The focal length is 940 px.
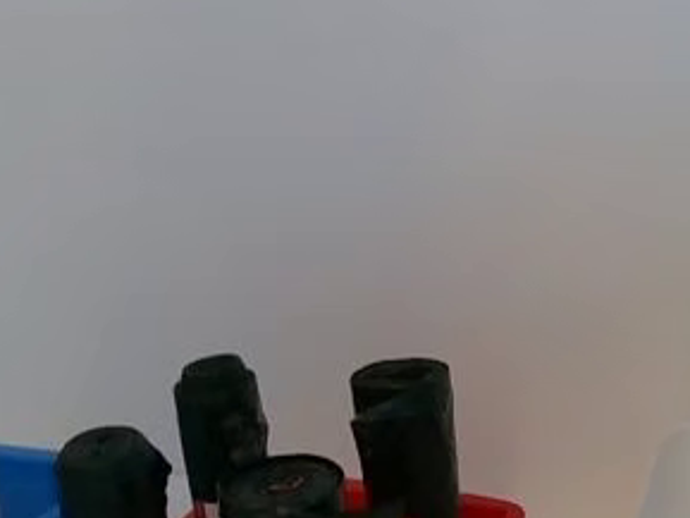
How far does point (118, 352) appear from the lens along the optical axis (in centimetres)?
70.8

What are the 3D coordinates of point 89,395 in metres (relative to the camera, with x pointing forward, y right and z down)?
(0.733, -0.188, 0.104)

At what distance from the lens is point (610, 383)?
55.3cm

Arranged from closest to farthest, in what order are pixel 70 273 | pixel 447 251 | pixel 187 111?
1. pixel 447 251
2. pixel 187 111
3. pixel 70 273

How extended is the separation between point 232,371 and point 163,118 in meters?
0.223

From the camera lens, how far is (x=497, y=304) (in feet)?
1.871

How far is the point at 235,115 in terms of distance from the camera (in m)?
0.610

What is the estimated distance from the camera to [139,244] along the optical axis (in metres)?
0.670

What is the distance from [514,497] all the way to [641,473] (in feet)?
0.294

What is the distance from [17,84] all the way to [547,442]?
41.6 cm

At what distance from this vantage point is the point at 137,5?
2.021 ft

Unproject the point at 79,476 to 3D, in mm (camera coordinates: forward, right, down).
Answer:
(371, -100, 84)

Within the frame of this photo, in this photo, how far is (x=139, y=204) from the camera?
2.163ft

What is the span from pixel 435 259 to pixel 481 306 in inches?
1.58

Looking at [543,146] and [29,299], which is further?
[29,299]

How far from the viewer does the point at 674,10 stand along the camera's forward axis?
47.9cm

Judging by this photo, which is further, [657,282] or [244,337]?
[244,337]

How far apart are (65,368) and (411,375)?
1.242 feet

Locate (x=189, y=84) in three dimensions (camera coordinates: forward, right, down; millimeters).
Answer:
(617, -92, -105)

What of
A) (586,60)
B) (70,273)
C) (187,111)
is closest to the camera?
(586,60)

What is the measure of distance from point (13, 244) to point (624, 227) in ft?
1.421

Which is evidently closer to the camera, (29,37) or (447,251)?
(447,251)

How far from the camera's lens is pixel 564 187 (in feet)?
1.744
